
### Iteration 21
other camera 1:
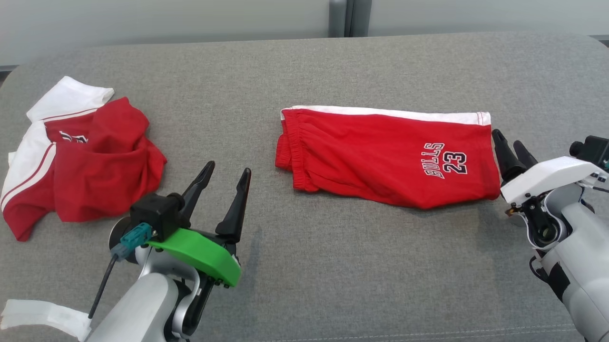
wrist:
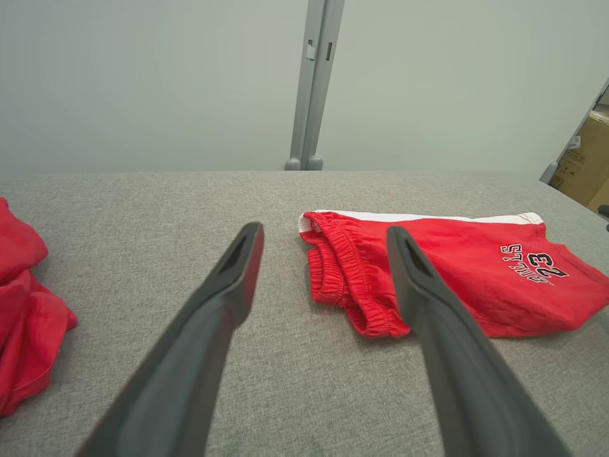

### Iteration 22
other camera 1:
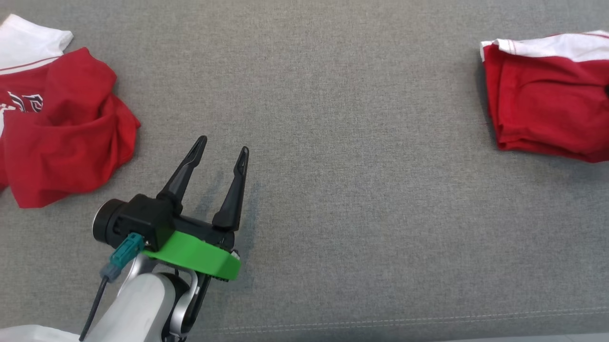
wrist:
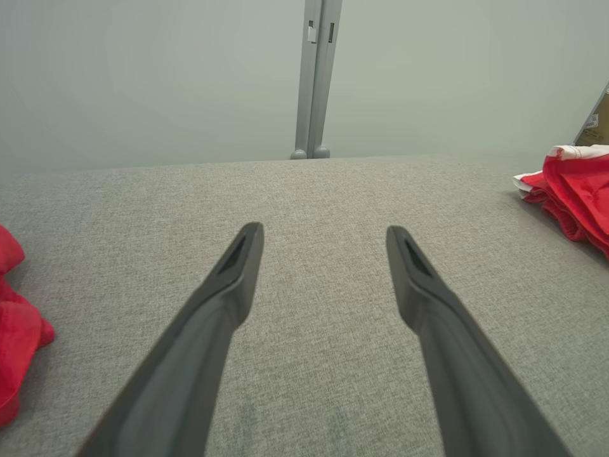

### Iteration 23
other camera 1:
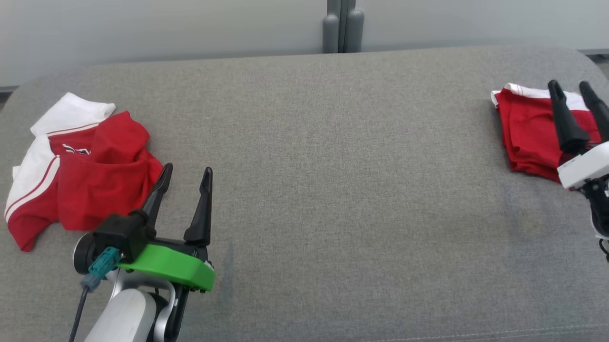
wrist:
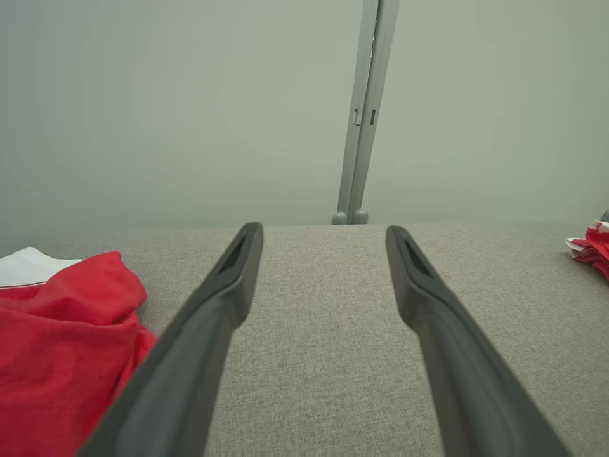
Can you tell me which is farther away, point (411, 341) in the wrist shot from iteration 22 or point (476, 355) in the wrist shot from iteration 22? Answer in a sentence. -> When point (411, 341) in the wrist shot from iteration 22 and point (476, 355) in the wrist shot from iteration 22 are compared by camera distance, the farther is point (411, 341) in the wrist shot from iteration 22.
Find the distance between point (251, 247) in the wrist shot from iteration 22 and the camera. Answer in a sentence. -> Point (251, 247) in the wrist shot from iteration 22 appears at a camera distance of 98 millimetres.
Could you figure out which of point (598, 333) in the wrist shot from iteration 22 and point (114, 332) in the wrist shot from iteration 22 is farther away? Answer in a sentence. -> Depth comparison of point (598, 333) in the wrist shot from iteration 22 and point (114, 332) in the wrist shot from iteration 22: the farther is point (598, 333) in the wrist shot from iteration 22.
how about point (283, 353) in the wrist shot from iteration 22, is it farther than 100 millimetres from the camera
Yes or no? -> yes
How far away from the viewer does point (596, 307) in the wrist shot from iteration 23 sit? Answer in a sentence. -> The distance from the camera to point (596, 307) in the wrist shot from iteration 23 is 314 millimetres.
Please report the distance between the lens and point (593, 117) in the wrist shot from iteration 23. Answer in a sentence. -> Point (593, 117) in the wrist shot from iteration 23 appears at a camera distance of 730 millimetres.
